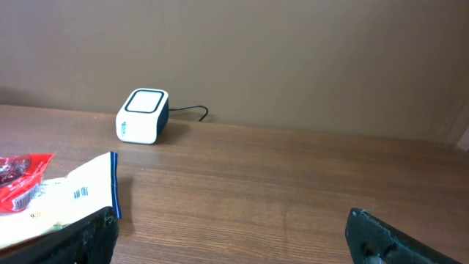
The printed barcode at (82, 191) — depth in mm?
304 millimetres.

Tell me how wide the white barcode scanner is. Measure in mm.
107 millimetres.

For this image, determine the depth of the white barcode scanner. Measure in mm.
492 millimetres.

